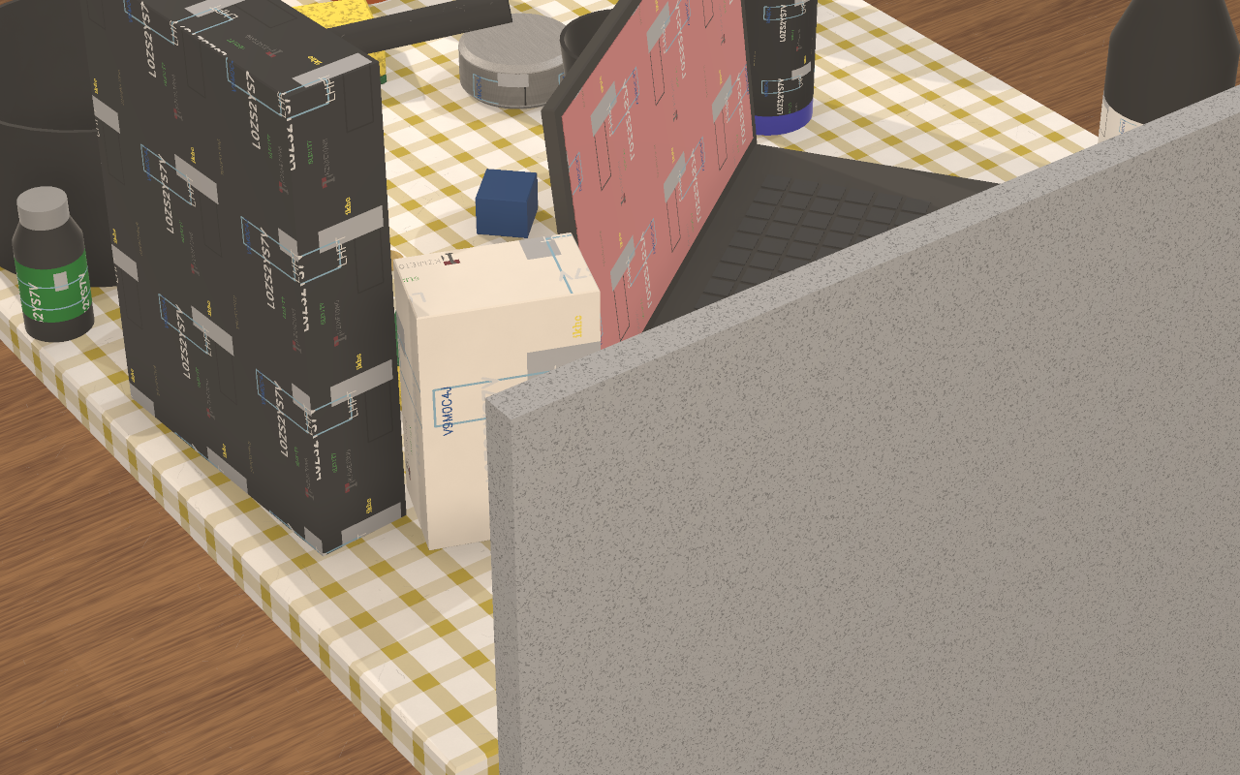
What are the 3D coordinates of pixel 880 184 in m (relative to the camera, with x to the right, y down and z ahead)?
(0.173, -0.135, 1.841)

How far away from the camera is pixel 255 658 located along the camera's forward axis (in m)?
2.56

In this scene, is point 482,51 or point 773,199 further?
point 482,51

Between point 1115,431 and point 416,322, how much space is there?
0.38 metres

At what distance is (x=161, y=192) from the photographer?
1.52 m

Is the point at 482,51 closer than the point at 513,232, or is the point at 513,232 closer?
the point at 513,232

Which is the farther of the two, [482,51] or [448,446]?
[482,51]

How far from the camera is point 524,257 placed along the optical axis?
4.929ft

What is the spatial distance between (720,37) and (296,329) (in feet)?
1.46

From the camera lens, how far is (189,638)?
258.8 centimetres

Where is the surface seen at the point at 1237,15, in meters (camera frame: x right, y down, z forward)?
(0.798, -0.480, 3.585)

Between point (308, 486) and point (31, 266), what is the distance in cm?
27.8

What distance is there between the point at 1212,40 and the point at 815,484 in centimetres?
44.0

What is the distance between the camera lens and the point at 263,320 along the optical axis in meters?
1.49

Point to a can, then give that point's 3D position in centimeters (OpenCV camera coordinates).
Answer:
(512, 62), at (-7.4, -22.6, 193.1)

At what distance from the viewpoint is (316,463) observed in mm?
1504

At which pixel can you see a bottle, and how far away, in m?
(51,267), 1.683 m

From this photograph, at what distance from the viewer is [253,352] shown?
1510 millimetres

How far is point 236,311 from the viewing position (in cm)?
150.7
